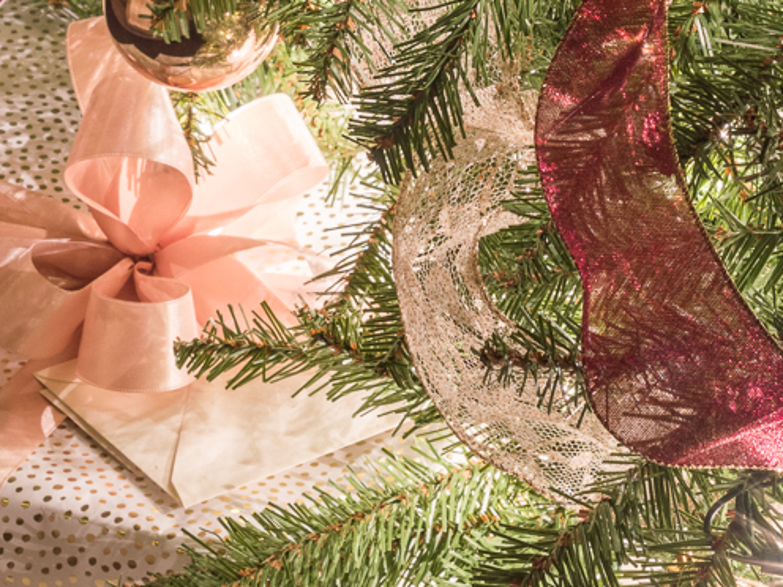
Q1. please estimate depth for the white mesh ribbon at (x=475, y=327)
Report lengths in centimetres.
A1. 83.2 cm

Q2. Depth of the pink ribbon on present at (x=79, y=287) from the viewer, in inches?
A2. 43.8 in

